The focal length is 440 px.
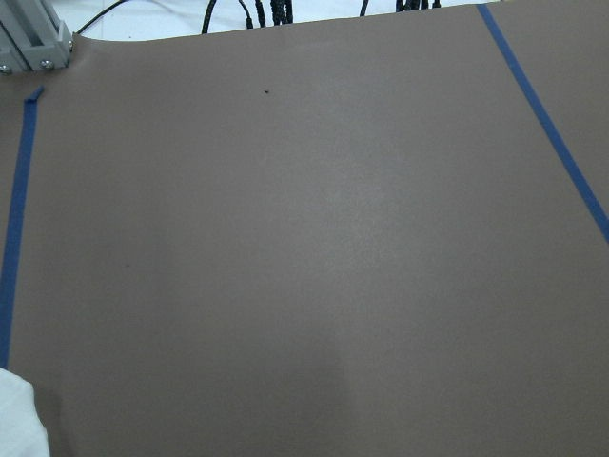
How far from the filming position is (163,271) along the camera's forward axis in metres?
0.284

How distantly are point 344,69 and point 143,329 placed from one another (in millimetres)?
260

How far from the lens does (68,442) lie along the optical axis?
0.771 feet

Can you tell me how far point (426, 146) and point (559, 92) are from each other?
132 mm

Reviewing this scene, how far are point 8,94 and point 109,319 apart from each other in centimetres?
21.9

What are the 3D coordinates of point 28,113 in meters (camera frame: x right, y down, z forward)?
(-0.217, -0.089, 0.343)

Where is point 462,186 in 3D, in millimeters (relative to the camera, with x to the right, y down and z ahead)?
(114, -30, 320)

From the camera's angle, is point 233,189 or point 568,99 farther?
point 568,99

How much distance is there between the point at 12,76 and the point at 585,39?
1.638 ft

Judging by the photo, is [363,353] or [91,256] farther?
[91,256]

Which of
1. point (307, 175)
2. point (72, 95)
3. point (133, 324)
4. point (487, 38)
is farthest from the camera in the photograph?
point (487, 38)

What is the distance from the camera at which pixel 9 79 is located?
14.10 inches

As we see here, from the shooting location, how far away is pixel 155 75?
36.6 centimetres

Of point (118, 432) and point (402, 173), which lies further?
point (402, 173)

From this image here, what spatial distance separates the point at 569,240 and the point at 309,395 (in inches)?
8.03

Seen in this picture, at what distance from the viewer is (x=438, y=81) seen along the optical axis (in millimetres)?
370

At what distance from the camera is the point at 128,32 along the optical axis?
54.6 centimetres

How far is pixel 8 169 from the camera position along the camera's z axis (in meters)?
0.319

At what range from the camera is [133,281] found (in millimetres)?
280

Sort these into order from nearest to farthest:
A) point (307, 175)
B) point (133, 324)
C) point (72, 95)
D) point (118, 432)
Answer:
1. point (118, 432)
2. point (133, 324)
3. point (307, 175)
4. point (72, 95)

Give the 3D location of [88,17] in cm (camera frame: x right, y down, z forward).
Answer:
(-27.6, -26.6, 55.8)

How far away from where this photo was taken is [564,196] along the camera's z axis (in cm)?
31.6

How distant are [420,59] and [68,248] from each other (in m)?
0.315
